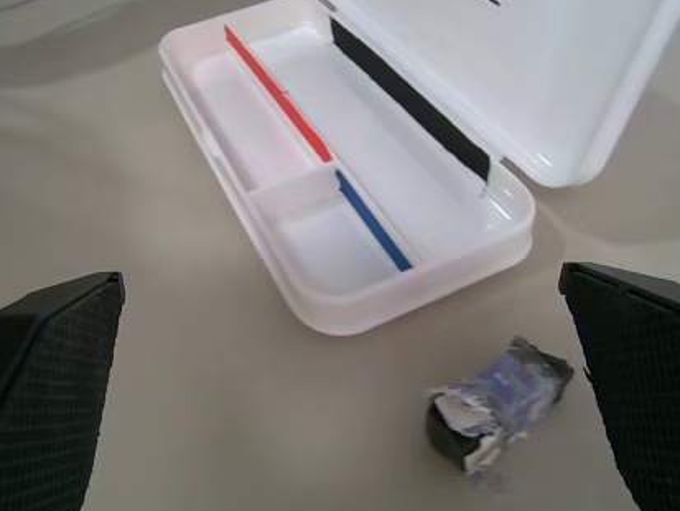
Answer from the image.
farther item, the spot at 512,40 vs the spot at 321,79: the spot at 321,79
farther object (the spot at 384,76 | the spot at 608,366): the spot at 384,76
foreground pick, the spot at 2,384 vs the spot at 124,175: the spot at 2,384
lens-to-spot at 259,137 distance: 295 mm
